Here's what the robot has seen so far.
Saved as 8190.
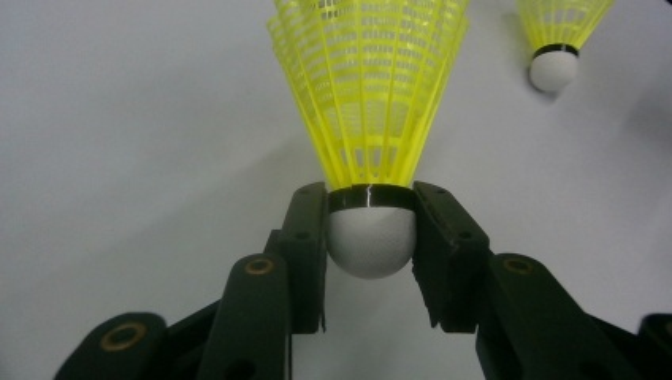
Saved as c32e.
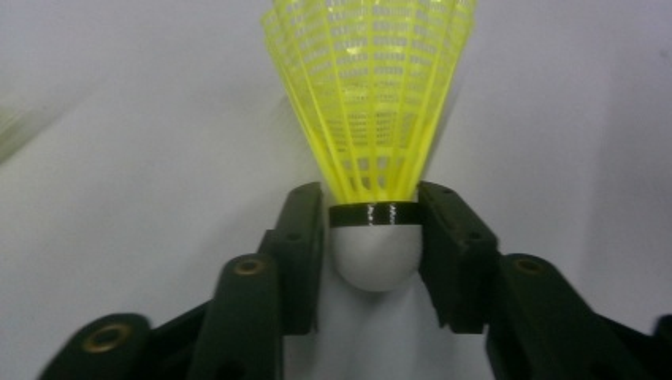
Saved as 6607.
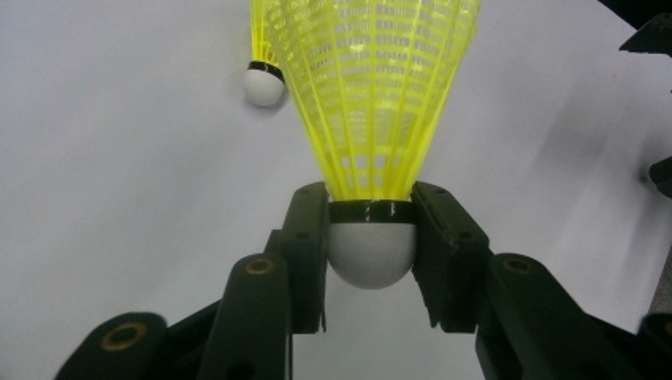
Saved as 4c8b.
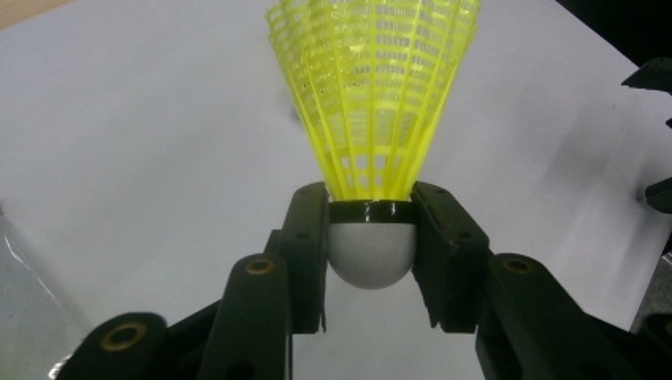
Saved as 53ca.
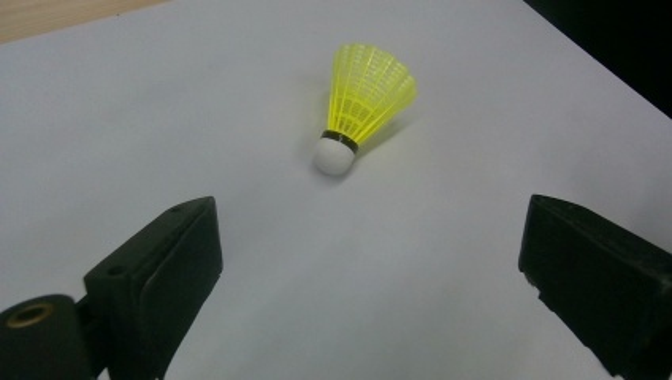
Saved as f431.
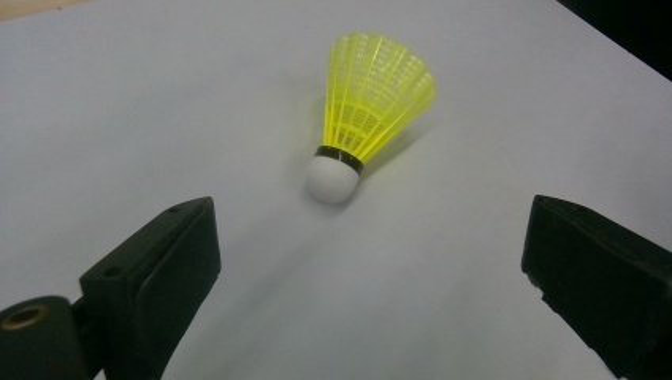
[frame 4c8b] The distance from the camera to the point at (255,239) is 23.9 cm.
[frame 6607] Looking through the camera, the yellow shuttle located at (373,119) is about 7.4 cm away.
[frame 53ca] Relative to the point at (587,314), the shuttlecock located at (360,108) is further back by 15.3 cm.
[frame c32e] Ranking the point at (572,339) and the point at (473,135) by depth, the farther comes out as the point at (473,135).
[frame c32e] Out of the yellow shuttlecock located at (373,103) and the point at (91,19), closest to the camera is the yellow shuttlecock located at (373,103).
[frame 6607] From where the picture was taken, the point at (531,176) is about 27.2 cm away.
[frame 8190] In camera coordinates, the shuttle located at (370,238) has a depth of 8.0 cm.
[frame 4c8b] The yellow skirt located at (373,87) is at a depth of 7.2 cm.
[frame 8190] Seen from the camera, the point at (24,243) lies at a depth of 12.1 cm.
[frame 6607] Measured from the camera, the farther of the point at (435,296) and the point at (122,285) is the point at (122,285).
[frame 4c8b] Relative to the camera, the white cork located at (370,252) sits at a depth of 8.6 cm.
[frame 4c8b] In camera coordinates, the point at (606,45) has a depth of 40.4 cm.
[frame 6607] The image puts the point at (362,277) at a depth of 8.6 cm.
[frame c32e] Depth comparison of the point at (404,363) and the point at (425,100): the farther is the point at (404,363).
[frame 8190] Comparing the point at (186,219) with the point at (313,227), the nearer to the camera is the point at (313,227).
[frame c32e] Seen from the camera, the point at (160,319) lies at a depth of 9.8 cm.
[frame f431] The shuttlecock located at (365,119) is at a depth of 17.3 cm.
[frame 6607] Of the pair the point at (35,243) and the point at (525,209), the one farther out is the point at (525,209).
